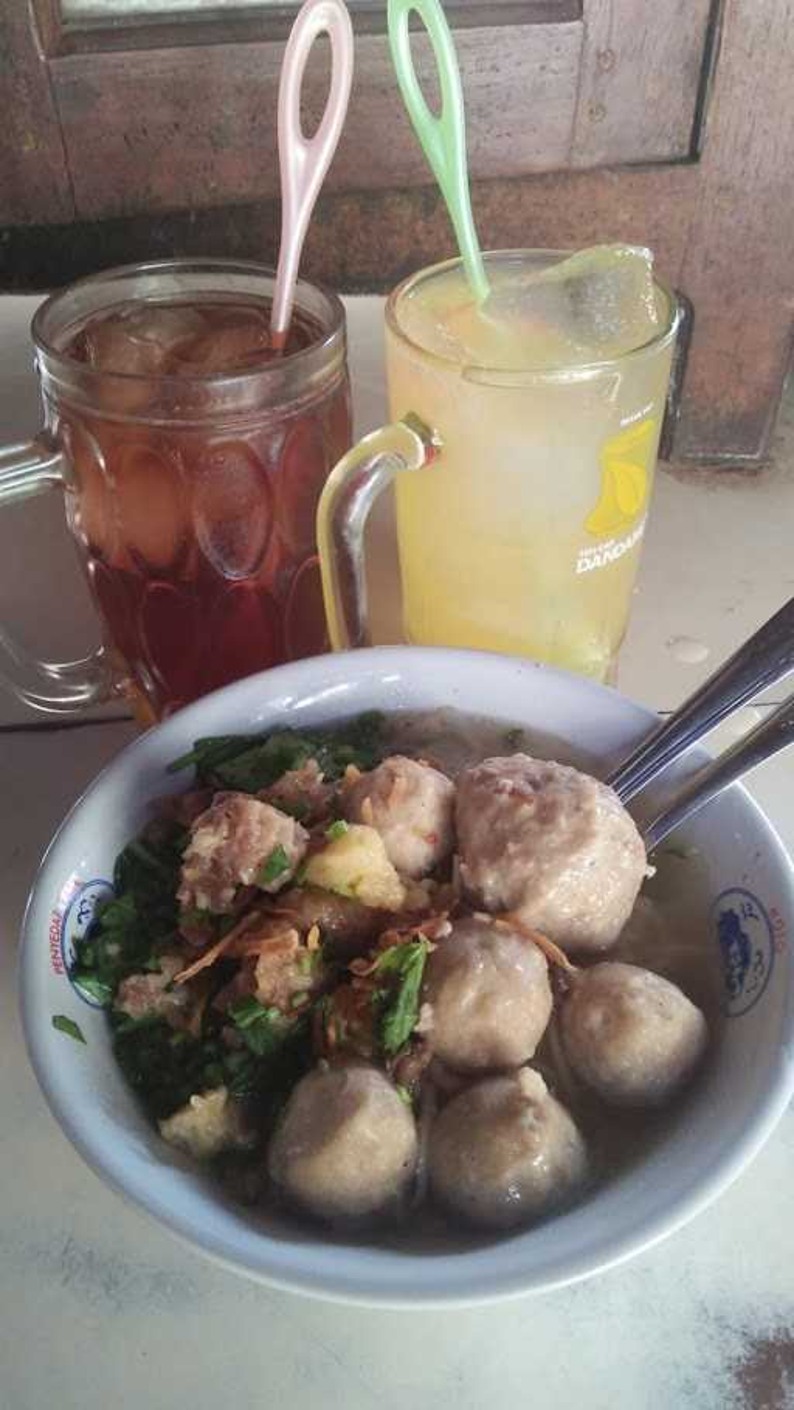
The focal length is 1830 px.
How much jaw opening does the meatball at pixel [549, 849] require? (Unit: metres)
0.052 metres.
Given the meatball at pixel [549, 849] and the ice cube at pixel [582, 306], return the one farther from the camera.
The ice cube.
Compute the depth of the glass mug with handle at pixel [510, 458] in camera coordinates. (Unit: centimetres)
50.0 centimetres.
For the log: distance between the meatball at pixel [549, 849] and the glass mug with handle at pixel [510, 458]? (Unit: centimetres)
12.4 centimetres.
